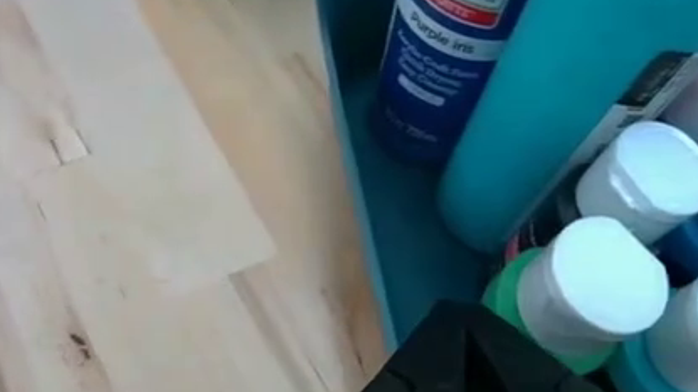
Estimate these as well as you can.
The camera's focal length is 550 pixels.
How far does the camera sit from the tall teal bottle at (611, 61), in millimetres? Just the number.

126

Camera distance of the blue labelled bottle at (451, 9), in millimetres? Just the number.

168

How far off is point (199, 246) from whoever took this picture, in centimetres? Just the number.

21.3

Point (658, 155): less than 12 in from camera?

yes

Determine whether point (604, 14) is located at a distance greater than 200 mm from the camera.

no

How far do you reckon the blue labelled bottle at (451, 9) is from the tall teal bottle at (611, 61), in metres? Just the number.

0.058

